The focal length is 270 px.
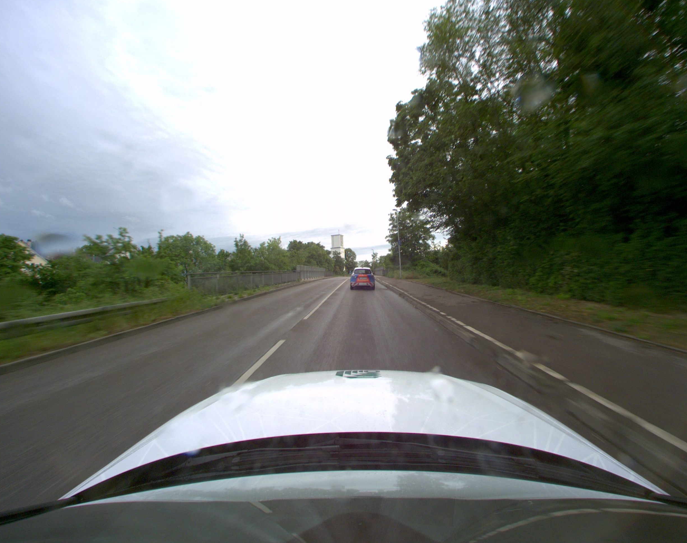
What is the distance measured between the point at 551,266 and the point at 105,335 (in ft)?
41.6

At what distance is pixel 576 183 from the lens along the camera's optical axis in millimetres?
7236

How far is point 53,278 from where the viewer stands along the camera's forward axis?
31.4 m

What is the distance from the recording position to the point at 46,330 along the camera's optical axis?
5.52 metres

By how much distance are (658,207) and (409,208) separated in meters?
12.6

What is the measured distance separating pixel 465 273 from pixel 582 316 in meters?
9.81

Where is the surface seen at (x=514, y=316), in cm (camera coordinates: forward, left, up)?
(663, -429, -112)

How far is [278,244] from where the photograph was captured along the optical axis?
5423 cm

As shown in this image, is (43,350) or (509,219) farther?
(509,219)

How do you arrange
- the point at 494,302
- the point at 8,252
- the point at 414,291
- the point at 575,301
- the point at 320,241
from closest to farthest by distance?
1. the point at 575,301
2. the point at 494,302
3. the point at 414,291
4. the point at 8,252
5. the point at 320,241

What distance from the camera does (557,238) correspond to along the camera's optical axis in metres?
9.03

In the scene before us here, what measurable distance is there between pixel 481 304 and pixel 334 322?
5125 millimetres

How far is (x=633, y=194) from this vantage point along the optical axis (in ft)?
19.0

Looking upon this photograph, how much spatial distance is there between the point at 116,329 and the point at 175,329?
1.24 meters

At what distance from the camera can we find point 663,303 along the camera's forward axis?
555 cm

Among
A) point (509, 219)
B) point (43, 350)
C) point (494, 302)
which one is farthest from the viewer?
point (509, 219)

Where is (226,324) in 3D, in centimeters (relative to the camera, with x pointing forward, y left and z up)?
(773, 325, -146)

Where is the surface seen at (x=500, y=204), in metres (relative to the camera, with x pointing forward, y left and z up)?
(12.94, -7.71, 3.24)

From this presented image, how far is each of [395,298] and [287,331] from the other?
7266 millimetres

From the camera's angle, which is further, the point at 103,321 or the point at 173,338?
the point at 103,321

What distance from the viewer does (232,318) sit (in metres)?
8.54

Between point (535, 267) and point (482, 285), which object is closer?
point (535, 267)

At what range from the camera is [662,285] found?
18.3 ft
